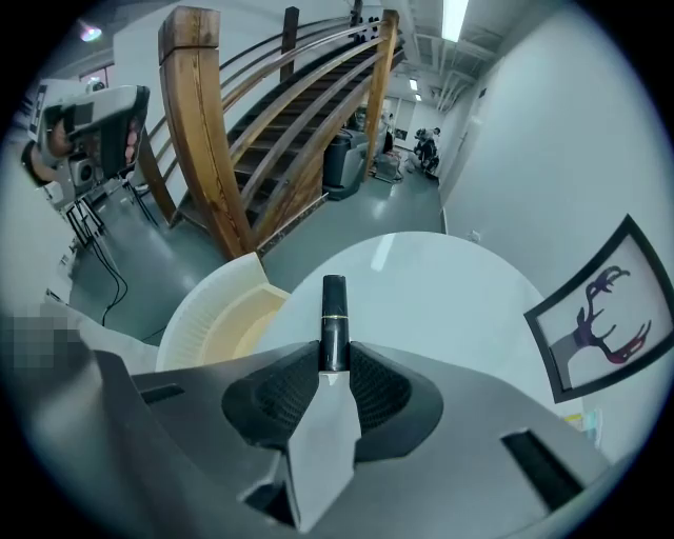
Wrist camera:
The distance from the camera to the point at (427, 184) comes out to 2638 mm.
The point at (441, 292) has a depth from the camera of 168 mm.
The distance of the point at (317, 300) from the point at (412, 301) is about 99 mm.
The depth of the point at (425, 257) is 200 mm.
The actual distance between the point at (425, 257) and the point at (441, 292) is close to 54 mm.
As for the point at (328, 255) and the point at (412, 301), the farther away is the point at (328, 255).
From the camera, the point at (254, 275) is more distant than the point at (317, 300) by 126 mm.
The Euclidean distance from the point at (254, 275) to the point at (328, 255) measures 959 mm.
